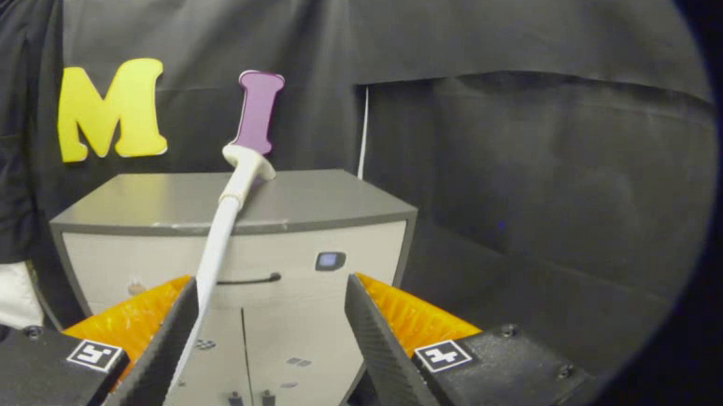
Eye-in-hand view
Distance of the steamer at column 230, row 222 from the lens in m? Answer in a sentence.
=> The depth at the steamer at column 230, row 222 is 0.320 metres.
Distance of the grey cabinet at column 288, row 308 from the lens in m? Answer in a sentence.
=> The depth at the grey cabinet at column 288, row 308 is 0.406 metres.
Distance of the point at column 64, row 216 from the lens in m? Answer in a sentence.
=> The depth at the point at column 64, row 216 is 0.253 metres.
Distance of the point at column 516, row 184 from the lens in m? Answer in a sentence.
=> The depth at the point at column 516, row 184 is 0.561 metres.
